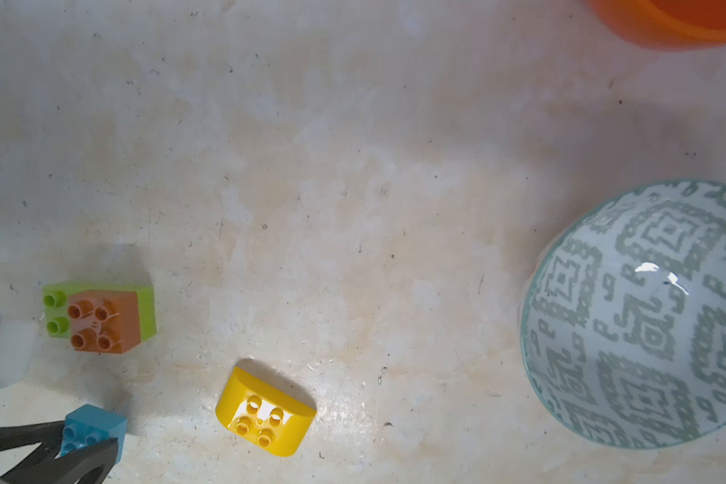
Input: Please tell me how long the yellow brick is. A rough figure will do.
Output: Estimated 6 cm.
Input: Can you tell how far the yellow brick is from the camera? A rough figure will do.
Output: 24 cm, roughly.
